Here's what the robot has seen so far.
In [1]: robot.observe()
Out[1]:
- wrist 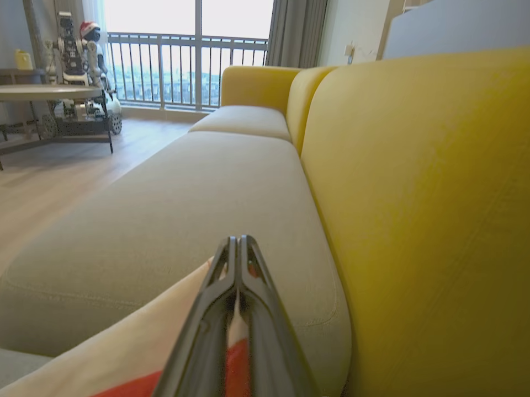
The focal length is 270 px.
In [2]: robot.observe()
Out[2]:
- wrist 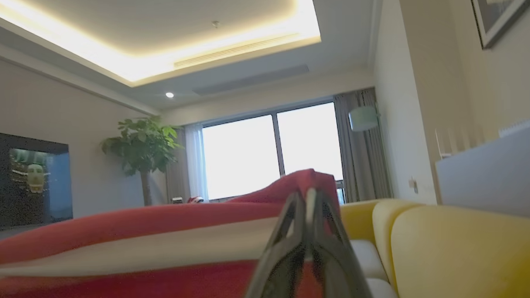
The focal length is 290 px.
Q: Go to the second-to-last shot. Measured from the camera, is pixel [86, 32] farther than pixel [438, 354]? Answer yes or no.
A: Yes
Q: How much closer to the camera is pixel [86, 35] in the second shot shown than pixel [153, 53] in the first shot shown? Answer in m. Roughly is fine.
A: 0.4 m
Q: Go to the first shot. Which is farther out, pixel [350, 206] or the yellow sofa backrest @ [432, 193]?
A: Pixel [350, 206]
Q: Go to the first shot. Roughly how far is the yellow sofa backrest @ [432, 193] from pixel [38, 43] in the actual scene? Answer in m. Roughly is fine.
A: 3.1 m
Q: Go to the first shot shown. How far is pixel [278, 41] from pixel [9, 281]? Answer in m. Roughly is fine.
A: 2.8 m
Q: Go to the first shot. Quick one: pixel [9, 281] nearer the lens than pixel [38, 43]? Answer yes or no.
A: Yes
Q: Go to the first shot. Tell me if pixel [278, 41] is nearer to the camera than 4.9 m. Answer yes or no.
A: Yes
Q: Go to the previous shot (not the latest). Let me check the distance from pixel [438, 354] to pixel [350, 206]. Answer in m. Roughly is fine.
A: 0.3 m
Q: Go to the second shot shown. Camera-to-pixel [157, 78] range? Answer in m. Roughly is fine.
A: 2.9 m
